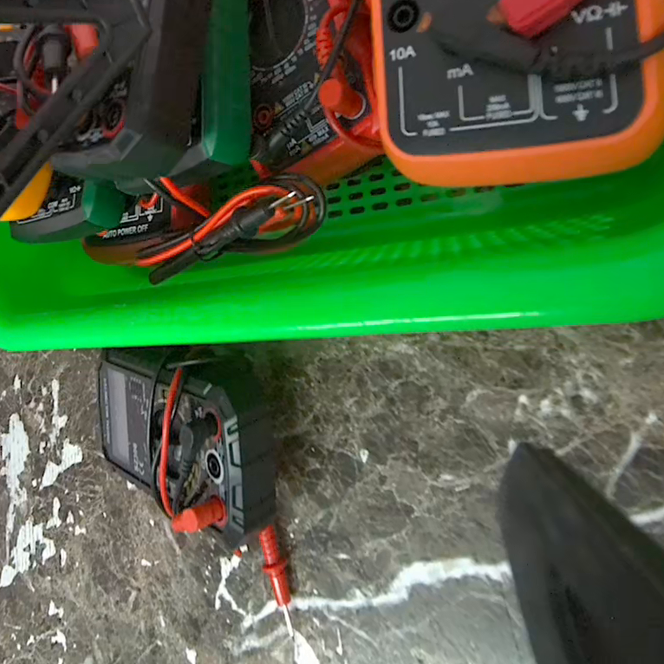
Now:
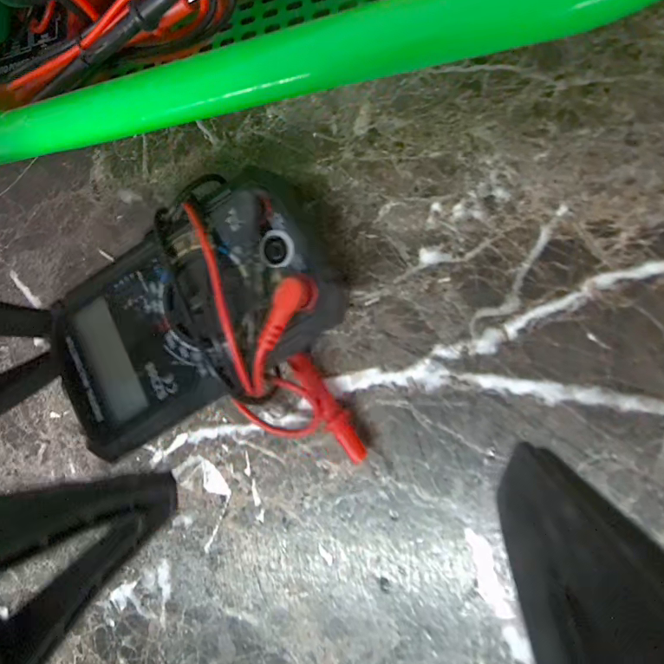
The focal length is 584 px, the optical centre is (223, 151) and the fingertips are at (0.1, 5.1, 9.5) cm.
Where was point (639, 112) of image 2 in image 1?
out of view
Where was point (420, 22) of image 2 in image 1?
[506, 292]
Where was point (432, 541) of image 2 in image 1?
out of view
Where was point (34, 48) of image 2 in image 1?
[141, 217]
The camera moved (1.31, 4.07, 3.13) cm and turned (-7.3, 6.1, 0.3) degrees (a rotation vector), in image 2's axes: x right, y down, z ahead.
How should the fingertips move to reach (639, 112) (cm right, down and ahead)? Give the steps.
In image 1: out of view, so can't triangulate
Estimated depth ≈ 18.8 cm
Right of the camera = (x − centre x) × depth / focal length = (639 − 223) × 18.8 / 584 = 13.4 cm
Down from the camera = (y − centre y) × depth / focal length = (112 − 151) × 18.8 / 584 = -1.3 cm
From the fingertips = (right, down, depth) − fingertips = (13.4, -1.3, 18.8) − (0.1, 5.1, 9.5) = (13.3, -6.4, 9.3) cm
Between the fingers? no
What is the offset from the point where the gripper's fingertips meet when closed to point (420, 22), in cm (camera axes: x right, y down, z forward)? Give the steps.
In image 1: (506, 292)
Lens distortion: small, but non-square pixels can throw off triangulation
Estimated depth ≈ 13.0 cm
Right of the camera ≈ 4.4 cm
Down from the camera ≈ -2.7 cm
From the fingertips = (right, down, depth) − fingertips = (4.4, -2.7, 13.0) − (0.1, 5.1, 9.5) = (4.3, -7.8, 3.5) cm
Between the fingers? no
